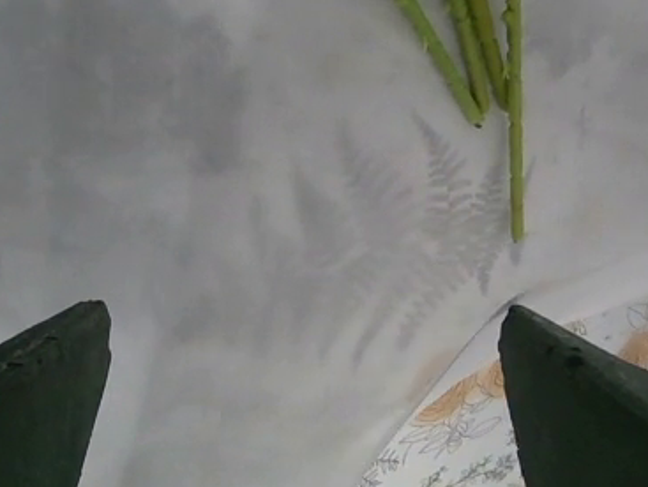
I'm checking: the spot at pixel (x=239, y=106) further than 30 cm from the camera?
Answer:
no
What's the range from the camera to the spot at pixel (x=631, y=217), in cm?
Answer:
approx. 32.7 cm
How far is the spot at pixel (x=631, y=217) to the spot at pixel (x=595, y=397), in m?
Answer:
approx. 0.254 m
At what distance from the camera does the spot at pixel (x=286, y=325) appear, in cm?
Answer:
approx. 24.0 cm
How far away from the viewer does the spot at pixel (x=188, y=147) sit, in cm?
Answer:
approx. 19.4 cm
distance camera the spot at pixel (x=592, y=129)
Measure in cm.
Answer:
approx. 28.6 cm
